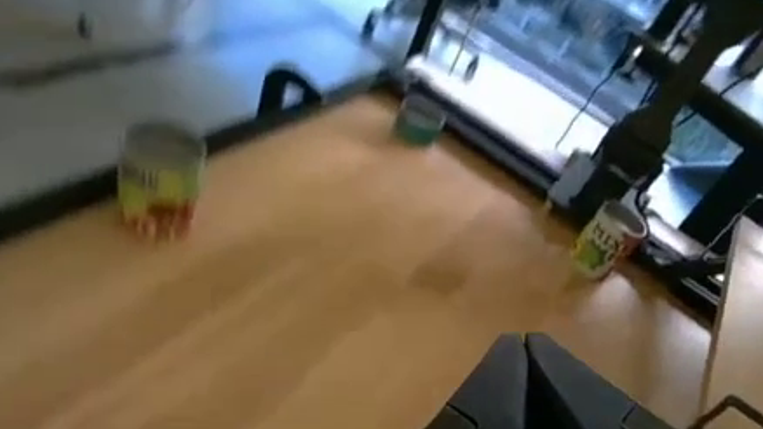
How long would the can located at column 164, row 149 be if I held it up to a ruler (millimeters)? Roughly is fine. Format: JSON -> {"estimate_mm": 99}
